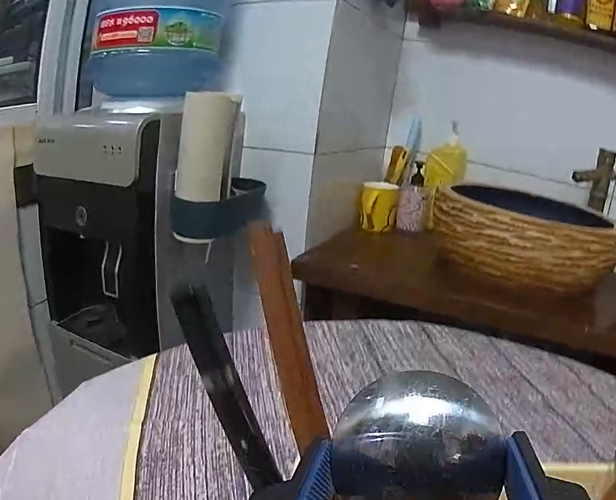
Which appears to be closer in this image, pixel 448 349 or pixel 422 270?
pixel 448 349

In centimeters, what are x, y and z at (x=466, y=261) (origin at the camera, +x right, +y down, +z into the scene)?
(27.6, 1.7, 77.2)

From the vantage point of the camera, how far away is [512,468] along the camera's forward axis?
9.2 cm

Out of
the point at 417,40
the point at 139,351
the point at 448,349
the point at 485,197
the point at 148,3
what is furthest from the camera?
the point at 417,40

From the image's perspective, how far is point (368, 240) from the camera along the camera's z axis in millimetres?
976

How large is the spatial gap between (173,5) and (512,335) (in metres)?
0.794

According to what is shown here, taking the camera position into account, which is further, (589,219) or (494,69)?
(494,69)

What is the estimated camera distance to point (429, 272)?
2.679 feet

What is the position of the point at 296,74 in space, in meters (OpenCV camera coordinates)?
(-0.035, -0.328, 0.819)

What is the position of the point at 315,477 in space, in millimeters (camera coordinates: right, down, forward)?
(0, 52, 98)

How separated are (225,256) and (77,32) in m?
0.613

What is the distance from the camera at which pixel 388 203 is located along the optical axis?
1.046m

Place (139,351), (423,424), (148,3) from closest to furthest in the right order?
(423,424)
(148,3)
(139,351)

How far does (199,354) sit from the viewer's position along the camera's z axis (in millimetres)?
96

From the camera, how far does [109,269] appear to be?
0.775 m

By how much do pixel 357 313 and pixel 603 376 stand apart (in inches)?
18.05

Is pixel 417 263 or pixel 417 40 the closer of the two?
pixel 417 263

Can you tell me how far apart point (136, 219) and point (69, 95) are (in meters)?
0.430

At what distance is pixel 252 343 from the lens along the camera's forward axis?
521 millimetres

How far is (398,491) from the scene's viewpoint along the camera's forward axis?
3.92 inches

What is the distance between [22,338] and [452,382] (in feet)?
3.213

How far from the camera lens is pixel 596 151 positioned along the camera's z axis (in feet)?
3.084

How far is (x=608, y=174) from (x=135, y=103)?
3.203ft
